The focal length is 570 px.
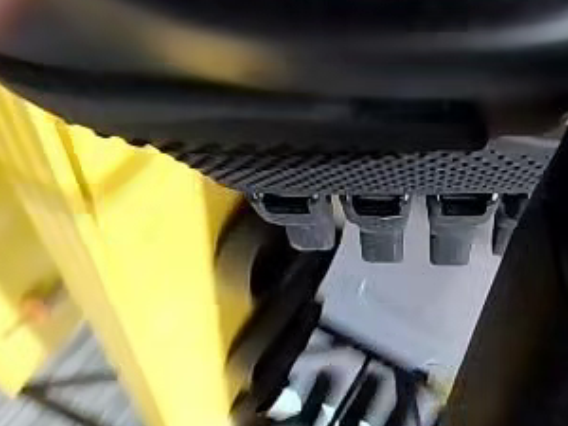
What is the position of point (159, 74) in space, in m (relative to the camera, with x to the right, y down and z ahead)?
(-0.011, -0.013, 0.063)

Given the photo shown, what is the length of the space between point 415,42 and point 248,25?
0.014 m

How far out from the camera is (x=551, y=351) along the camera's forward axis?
0.053 metres

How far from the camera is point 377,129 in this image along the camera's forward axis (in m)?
0.065

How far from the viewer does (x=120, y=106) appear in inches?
2.70

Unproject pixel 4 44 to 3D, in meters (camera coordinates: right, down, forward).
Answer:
(-0.026, -0.016, 0.067)

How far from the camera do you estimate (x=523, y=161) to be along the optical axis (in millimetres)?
84

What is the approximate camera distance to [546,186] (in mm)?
59

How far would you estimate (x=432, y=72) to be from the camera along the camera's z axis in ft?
0.165

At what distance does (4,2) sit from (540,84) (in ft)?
0.158

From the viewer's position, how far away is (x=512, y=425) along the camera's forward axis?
5.7 centimetres

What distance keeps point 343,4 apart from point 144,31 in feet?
0.061

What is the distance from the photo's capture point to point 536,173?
8.7 centimetres

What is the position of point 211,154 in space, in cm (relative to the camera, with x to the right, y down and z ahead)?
(-1.0, -0.8, 8.9)

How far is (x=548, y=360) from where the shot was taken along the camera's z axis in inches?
2.09

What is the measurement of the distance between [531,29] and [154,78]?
0.120 feet
